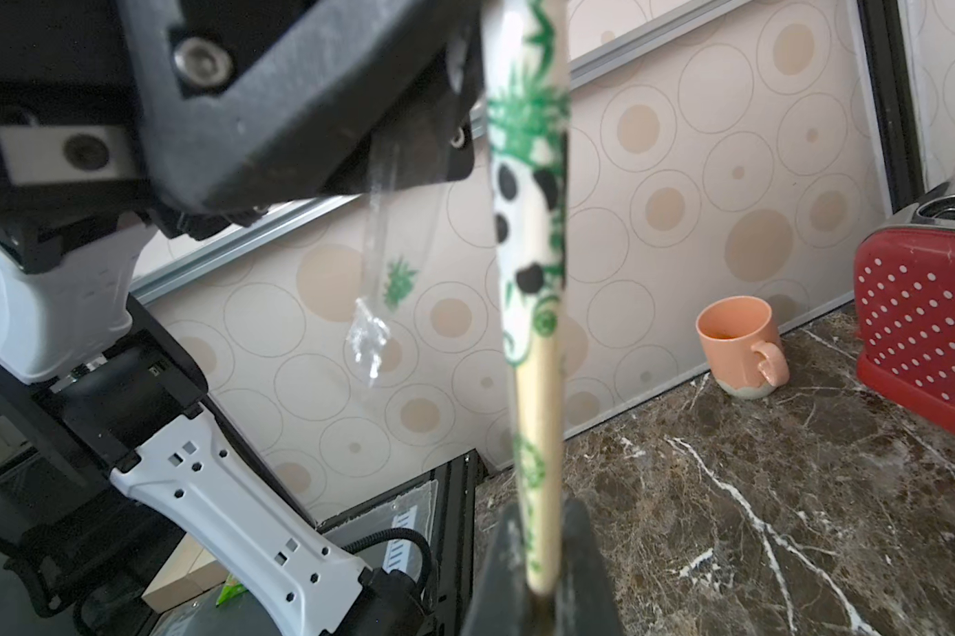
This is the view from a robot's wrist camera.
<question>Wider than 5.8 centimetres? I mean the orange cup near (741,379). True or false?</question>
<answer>true</answer>
